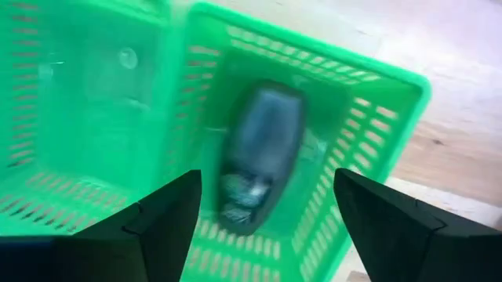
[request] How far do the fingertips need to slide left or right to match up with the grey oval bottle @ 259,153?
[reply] From here, 6 millimeters to the left.
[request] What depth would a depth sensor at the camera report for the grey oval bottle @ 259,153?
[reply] It's 142 millimeters away.
